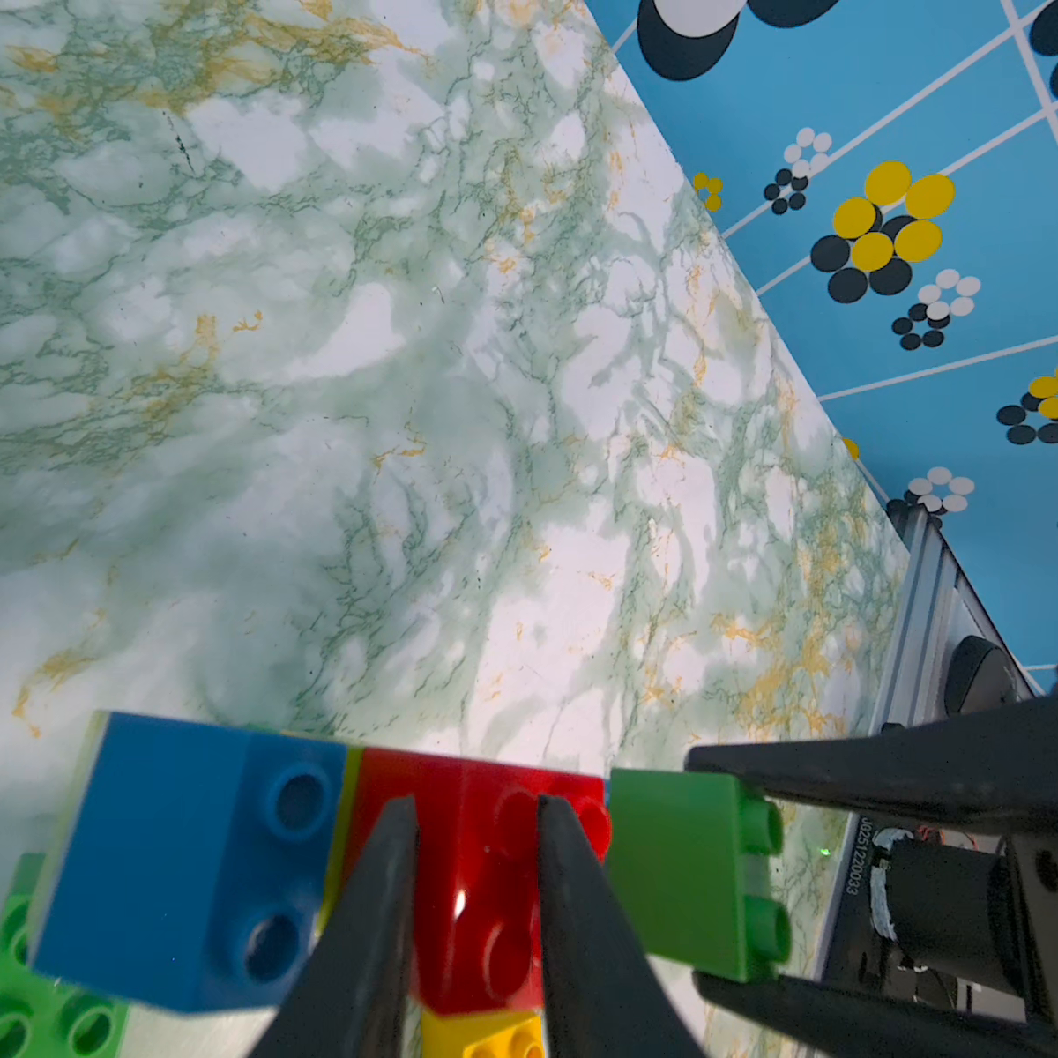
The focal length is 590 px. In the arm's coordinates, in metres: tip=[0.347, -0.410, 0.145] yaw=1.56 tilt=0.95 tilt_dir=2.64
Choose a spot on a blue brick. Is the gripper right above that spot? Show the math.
Blue brick: pixel (180, 894)
Where the gripper would land: (462, 832)
Offset right in the image ≈ -0.040 m
Offset up in the image ≈ -0.005 m
Image right, in the arm's axes = (cos(yaw), sin(yaw)) = (cos(1.56), sin(1.56)) = (0.011, 1.000)
Image up, in the arm's axes = (-sin(yaw), cos(yaw)) = (-1.000, 0.011)
Move = offset right · image right + offset up · image up = -0.040 · (0.011, 1.000) + (-0.005) · (-1.000, 0.011) = (0.005, -0.040) m
Target = tip + move = (0.347, -0.410) + (0.005, -0.040) = (0.352, -0.450) m
Length of the move = √(0.005² + (-0.040)²) = 0.040 m
Lined up (within 0.02 m)? 0.040 ≥ 0.02, so no
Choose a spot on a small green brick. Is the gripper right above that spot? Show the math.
Small green brick: pixel (696, 831)
Where the gripper would land: (462, 832)
Offset right in the image ≈ 0.052 m
Offset up in the image ≈ -0.004 m
Image right, in the arm's axes = (cos(yaw), sin(yaw)) = (cos(1.56), sin(1.56)) = (0.011, 1.000)
Image up, in the arm's axes = (-sin(yaw), cos(yaw)) = (-1.000, 0.011)
Move = offset right · image right + offset up · image up = 0.052 · (0.011, 1.000) + (-0.004) · (-1.000, 0.011) = (0.005, 0.052) m
Target = tip + move = (0.347, -0.410) + (0.005, 0.052) = (0.352, -0.358) m
Length of the move = √(0.005² + 0.052²) = 0.052 m
Lined up (within 0.02 m)? 0.052 ≥ 0.02, so no
